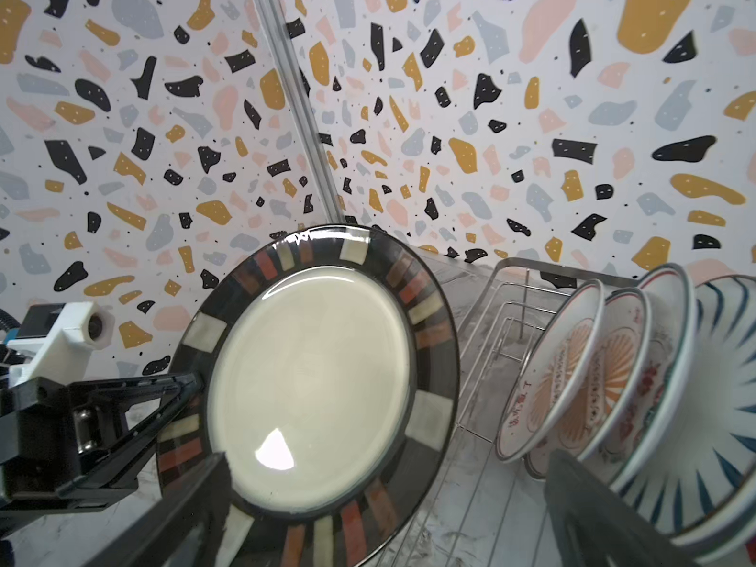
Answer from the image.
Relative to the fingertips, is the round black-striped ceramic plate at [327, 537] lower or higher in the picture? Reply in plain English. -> The round black-striped ceramic plate at [327, 537] is lower in the picture.
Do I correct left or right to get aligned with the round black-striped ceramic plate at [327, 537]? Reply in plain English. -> left
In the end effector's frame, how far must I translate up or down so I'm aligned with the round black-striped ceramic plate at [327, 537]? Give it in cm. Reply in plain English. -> Go 10 cm down.
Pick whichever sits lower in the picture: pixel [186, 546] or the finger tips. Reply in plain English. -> Pixel [186, 546] is lower in the picture.
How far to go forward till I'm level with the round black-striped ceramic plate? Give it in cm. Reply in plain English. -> It's 4 cm.
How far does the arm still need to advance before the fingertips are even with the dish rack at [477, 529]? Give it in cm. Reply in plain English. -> 12 cm more.
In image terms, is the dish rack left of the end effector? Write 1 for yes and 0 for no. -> 0
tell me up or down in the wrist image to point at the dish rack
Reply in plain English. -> Direction: down.
